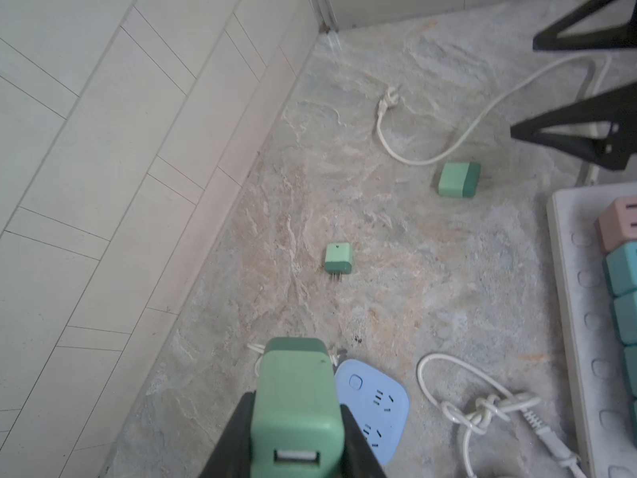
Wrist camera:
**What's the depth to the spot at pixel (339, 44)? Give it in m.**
It's 0.670 m away.

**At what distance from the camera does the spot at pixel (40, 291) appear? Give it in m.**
It's about 0.379 m away.

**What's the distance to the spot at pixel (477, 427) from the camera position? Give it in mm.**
Close to 303 mm.

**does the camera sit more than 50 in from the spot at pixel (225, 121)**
no

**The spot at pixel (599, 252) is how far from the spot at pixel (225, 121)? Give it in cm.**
My estimate is 62.3 cm.

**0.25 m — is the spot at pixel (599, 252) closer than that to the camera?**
no

